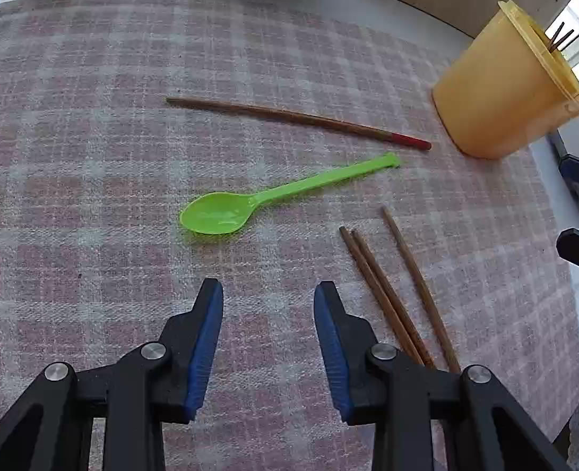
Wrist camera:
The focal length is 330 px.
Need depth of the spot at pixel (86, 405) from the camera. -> 0.061 metres
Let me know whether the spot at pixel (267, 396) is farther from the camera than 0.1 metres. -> yes
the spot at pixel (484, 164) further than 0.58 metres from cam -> no
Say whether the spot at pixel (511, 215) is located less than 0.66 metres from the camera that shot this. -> yes
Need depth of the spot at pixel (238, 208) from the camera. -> 0.179 metres
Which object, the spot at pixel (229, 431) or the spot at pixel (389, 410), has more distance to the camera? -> the spot at pixel (229, 431)
